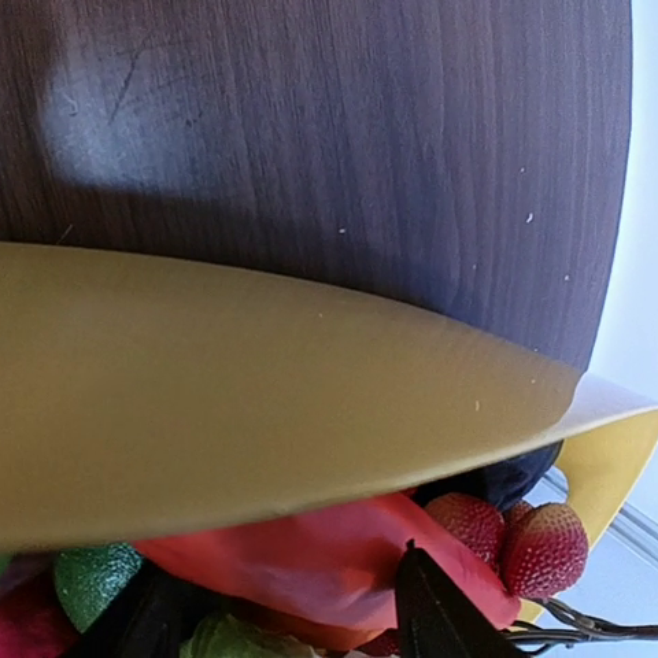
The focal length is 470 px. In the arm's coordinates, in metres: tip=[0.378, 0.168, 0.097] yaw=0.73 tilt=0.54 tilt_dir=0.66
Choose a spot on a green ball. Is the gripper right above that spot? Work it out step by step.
Green ball: at (91, 576)
Where the gripper would land: (292, 575)
Offset right in the image: about -0.044 m
Offset up in the image: about -0.017 m
Image right, in the arm's axes = (cos(yaw), sin(yaw)) = (cos(0.73), sin(0.73)) = (0.745, 0.667)
Image up, in the arm's axes = (-sin(yaw), cos(yaw)) = (-0.667, 0.745)
Move = offset right * image right + offset up * image up = -0.044 * (0.745, 0.667) + (-0.017) * (-0.667, 0.745) = (-0.021, -0.042) m
New position = tip + move = (0.378, 0.168) + (-0.021, -0.042) = (0.357, 0.126) m
Length of the move = sqrt((-0.021)^2 + (-0.042)^2) = 0.047 m
Lined up (within 0.02 m)? 0.047 >= 0.02, so no
